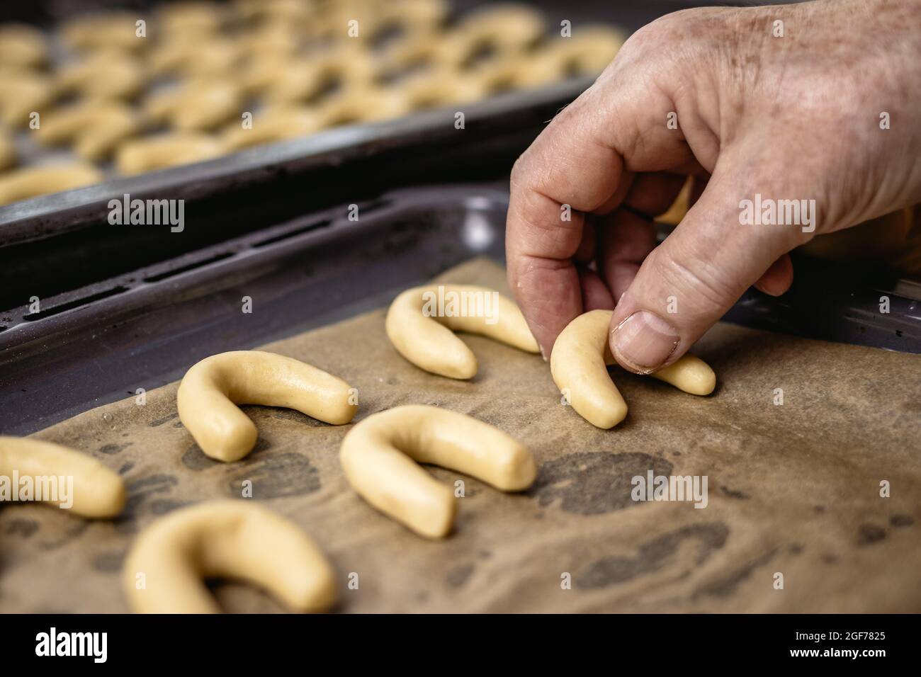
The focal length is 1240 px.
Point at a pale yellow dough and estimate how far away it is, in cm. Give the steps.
Location: (226, 556)
Edge pixels: (125, 562), (325, 558)
Span in pixels = sqrt((325 - 125)**2 + (562 - 558)**2) = 200 px
Physical span ~ 4.6 cm
Depth = focal length * physical span / span in pixels = 1240 * 4.6 / 200 = 28.5 cm
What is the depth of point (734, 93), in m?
0.32
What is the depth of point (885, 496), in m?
0.31
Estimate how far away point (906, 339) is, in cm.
36.2
